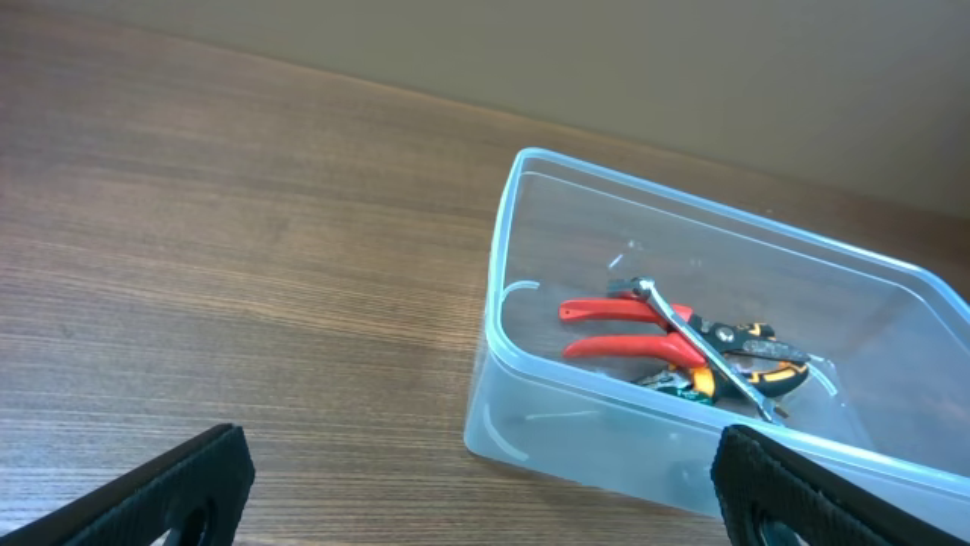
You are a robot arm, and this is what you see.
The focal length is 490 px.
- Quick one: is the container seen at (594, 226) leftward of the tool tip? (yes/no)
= no
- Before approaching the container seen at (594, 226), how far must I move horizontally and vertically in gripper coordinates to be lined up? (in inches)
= right by 3.1, then down by 2.1
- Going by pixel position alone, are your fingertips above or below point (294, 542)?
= above
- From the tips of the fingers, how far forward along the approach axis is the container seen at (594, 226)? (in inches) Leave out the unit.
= 10.5
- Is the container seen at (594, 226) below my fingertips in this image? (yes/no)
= no
